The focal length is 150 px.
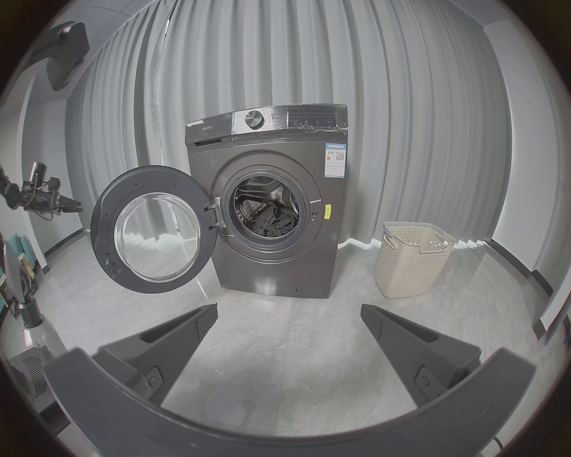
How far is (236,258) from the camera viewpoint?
2.258ft

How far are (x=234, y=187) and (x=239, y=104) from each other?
30.48 inches

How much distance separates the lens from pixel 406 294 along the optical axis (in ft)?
2.169

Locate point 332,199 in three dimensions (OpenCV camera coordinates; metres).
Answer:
(0.163, -0.097, 0.514)

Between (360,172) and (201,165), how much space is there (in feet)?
3.289

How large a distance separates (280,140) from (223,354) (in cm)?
82.2

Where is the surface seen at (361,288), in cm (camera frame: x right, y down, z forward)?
(43.4, 34.5, 78.9)

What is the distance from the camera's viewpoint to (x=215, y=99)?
0.855 meters

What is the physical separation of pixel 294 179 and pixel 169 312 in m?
0.897

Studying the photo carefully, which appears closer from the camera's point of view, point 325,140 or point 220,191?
point 325,140

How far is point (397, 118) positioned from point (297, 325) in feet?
4.513

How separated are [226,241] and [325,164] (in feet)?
1.667

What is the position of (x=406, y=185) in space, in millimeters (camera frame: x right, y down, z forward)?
(910, -322, 955)

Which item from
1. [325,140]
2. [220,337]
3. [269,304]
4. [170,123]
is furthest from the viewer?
[170,123]

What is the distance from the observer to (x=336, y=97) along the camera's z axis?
31.30 inches

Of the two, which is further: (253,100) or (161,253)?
(161,253)

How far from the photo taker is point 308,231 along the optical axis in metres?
0.584

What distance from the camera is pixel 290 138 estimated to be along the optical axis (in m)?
0.445

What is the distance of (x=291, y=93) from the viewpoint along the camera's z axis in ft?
2.541

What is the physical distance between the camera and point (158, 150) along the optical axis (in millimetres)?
979

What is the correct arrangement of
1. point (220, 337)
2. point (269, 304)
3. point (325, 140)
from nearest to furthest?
point (325, 140) → point (220, 337) → point (269, 304)

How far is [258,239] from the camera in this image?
69.0 centimetres
